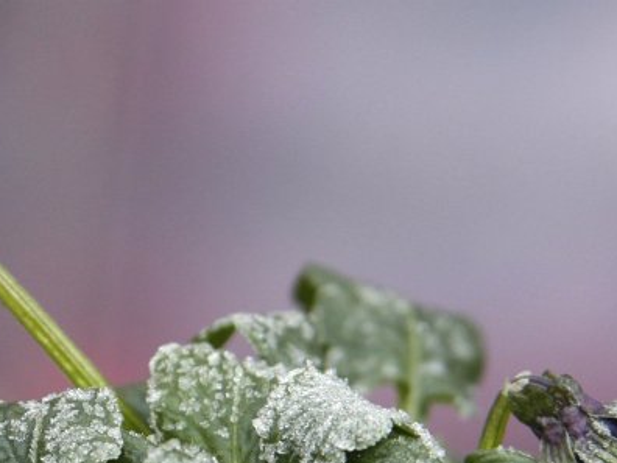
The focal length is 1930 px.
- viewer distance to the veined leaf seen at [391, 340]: 23.9 centimeters.
